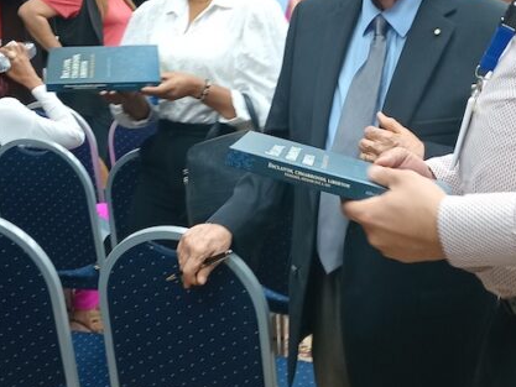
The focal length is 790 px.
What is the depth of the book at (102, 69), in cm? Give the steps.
Opposite edges: (44, 72), (160, 67)
Actual size ≈ 27.4 cm
Size in pixels = √((160 - 44)² + (72 - 67)²) = 116 px
Distance = focal length × actual size / size in pixels = 790 × 27.4 / 116 = 186.6 cm
